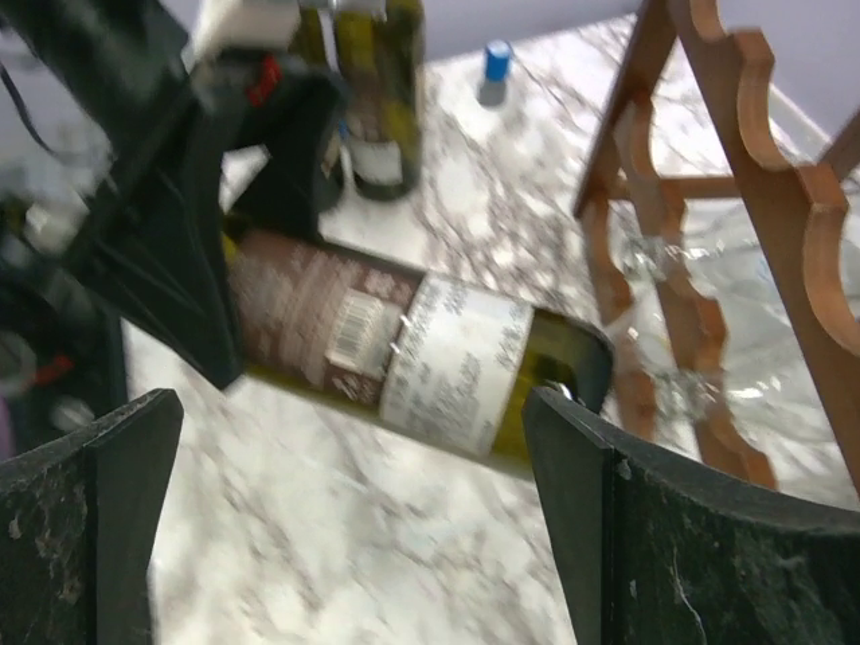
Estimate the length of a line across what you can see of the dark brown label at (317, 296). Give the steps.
Actual size ≈ 5.4 cm
Edges: (292, 375), (332, 252)
Size in the image = √((332 − 292)² + (375 − 252)²) = 129 px
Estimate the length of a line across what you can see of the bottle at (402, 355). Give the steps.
Actual size ≈ 6.4 cm
Edges: (380, 422), (429, 274)
Size in the image = √((429 − 380)² + (422 − 274)²) = 156 px
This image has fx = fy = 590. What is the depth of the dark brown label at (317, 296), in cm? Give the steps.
Distance from the camera = focal length × actual size / size in the image = 590 × 5.4 / 129 = 24.7 cm
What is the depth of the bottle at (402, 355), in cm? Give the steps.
Distance from the camera = focal length × actual size / size in the image = 590 × 6.4 / 156 = 24.2 cm
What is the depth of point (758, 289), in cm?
35.0
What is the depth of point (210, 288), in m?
0.224
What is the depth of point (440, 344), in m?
0.224
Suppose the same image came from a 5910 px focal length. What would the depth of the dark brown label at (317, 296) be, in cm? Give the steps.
Distance from the camera = focal length × actual size / size in the image = 5910 × 5.4 / 129 = 247.4 cm
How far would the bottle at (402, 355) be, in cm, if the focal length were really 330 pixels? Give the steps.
Distance from the camera = focal length × actual size / size in the image = 330 × 6.4 / 156 = 13.5 cm
